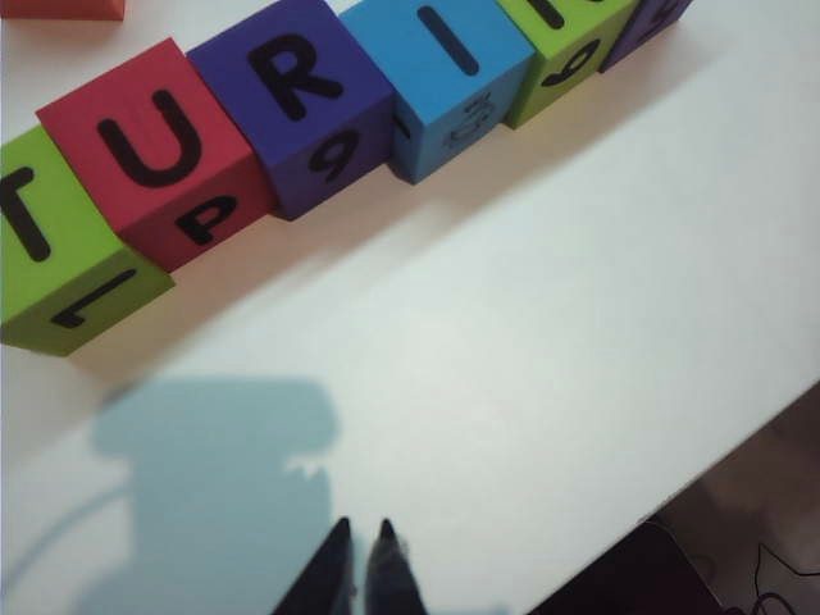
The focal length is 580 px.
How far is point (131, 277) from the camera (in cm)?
20.3
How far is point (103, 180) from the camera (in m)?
0.19
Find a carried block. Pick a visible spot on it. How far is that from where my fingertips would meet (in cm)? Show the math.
Where the fingertips would meet: at (364, 542), depth ≈ 9.5 cm
Carried block: at (454, 58), depth ≈ 20.4 cm
Ahead = object depth - fingertip depth = 20.4 - 9.5 = 10.9 cm
Right of the fingertips ≈ 2.1 cm
Down from the fingertips ≈ -12.5 cm
Straight-line distance = √(ahead² + right² + down²) = √(10.9² + 2.1² + (-12.5)²) = 16.7 cm
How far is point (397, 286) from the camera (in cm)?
23.9
